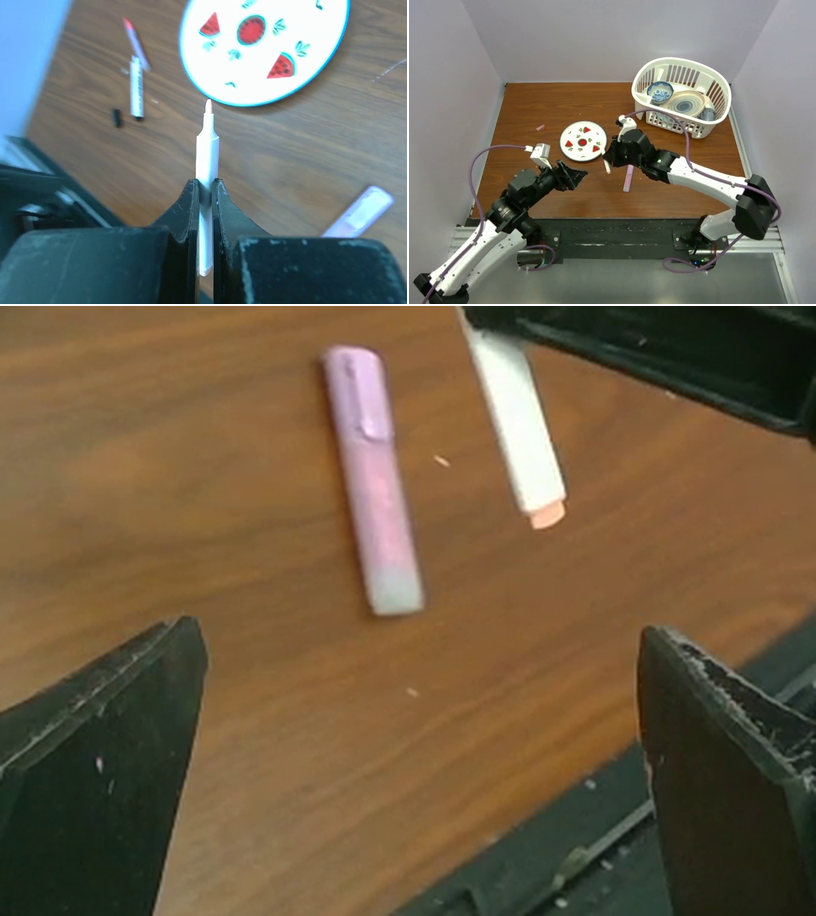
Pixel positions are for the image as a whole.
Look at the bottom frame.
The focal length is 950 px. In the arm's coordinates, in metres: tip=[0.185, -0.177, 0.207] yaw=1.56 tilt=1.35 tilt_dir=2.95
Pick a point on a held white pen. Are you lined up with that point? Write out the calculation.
Held white pen: pixel (498, 372)
Going straight down, the gripper lands at: (32, 781)
Error right in the image ≈ 0.042 m
Error up in the image ≈ 0.080 m
Image right, in the arm's axes = (cos(yaw), sin(yaw)) = (cos(1.56), sin(1.56)) = (0.011, 1.000)
Image up, in the arm's axes = (-sin(yaw), cos(yaw)) = (-1.000, 0.011)
Move = error right · image right + error up · image up = 0.042 · (0.011, 1.000) + 0.080 · (-1.000, 0.011) = (-0.080, 0.043) m
Goal = tip + move = (0.185, -0.177) + (-0.080, 0.043) = (0.105, -0.134) m
Length of the move = √((-0.080)² + 0.043²) = 0.091 m
Lined up (within 0.02 m)? 0.091 ≥ 0.02, so no
